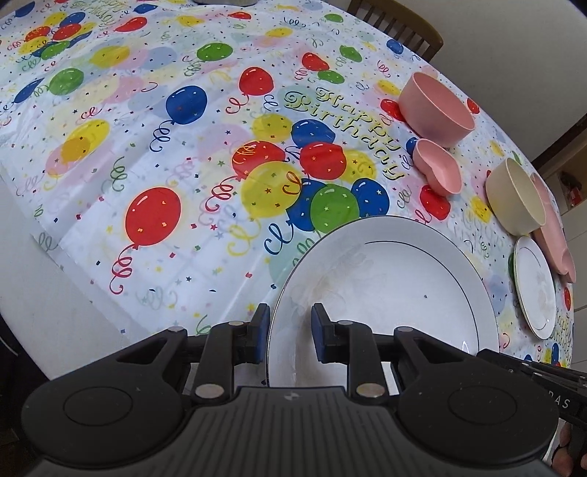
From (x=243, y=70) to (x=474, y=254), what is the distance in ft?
1.079

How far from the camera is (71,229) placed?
0.152 meters

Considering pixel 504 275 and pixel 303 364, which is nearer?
pixel 303 364

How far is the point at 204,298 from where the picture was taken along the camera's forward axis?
0.554 feet

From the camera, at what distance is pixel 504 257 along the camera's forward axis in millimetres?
278

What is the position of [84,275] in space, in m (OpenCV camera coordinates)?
(-0.141, 0.021, 0.149)

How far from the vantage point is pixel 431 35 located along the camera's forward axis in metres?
0.725

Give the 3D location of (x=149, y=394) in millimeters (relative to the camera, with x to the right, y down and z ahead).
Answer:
(-34, 37, 54)

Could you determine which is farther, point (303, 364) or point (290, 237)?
point (290, 237)

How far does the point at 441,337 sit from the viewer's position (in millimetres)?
191

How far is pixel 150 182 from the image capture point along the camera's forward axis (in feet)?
0.620

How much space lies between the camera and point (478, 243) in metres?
0.271

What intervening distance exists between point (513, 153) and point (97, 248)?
72.8 cm

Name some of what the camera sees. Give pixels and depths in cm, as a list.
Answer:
- wooden chair (396, 22): 81.6 cm

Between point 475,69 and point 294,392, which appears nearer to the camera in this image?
point 294,392

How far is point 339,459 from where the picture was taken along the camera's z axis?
39 millimetres

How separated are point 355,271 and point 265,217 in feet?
0.251

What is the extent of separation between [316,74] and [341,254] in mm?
258
